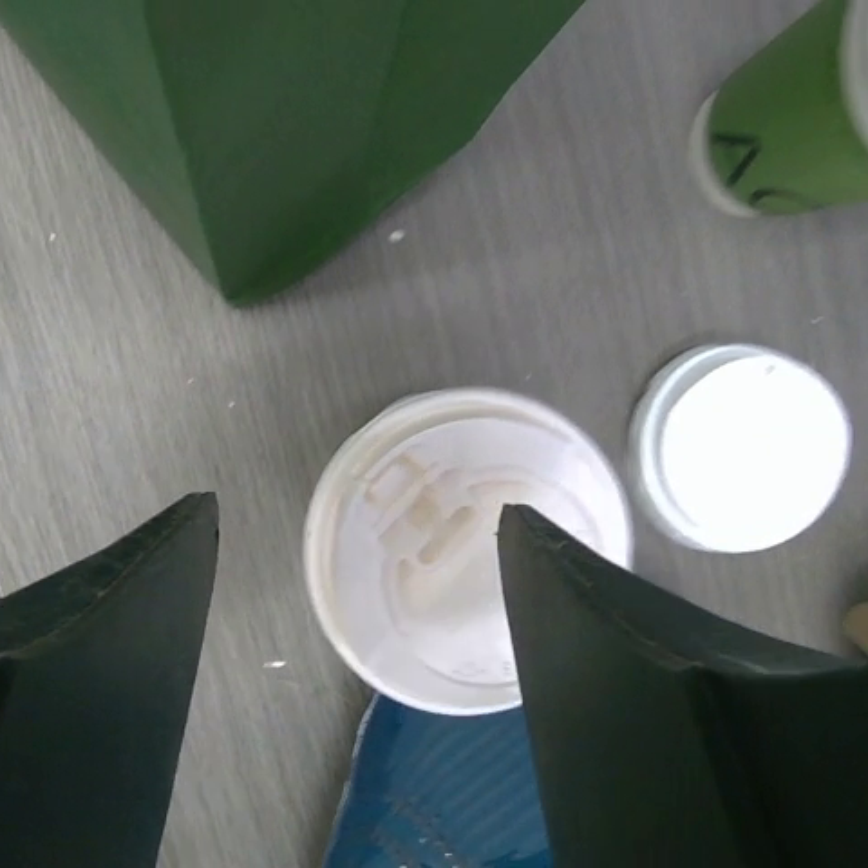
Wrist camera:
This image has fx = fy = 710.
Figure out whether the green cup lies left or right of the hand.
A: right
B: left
A: right
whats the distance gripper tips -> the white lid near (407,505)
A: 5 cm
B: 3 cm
B: 3 cm
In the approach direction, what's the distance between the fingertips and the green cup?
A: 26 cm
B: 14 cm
B: 14 cm
